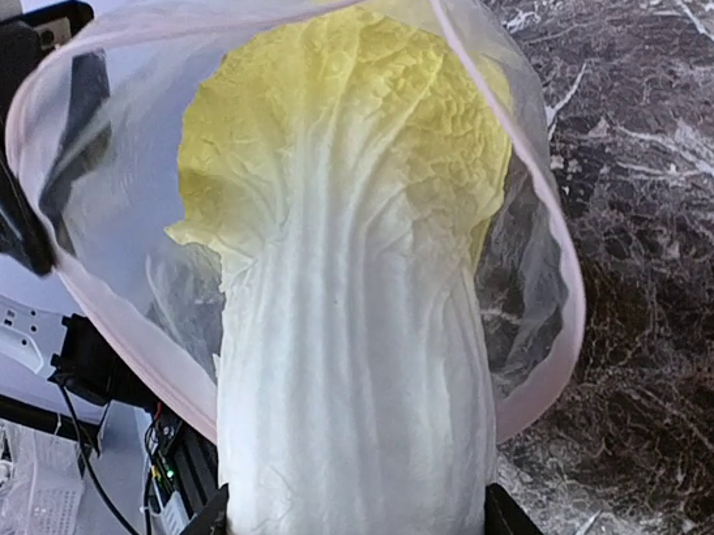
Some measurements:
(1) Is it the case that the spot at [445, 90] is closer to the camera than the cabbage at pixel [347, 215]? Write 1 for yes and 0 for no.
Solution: 0
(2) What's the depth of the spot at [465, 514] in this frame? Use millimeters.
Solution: The depth is 72mm.
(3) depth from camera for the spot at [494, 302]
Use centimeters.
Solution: 23.1cm, roughly.
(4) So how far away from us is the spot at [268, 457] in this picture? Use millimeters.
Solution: It's roughly 73mm from the lens.
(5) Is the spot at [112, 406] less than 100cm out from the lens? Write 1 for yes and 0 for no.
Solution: 1
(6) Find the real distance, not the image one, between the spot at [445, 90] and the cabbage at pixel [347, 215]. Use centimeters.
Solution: It comes to 5.5cm.
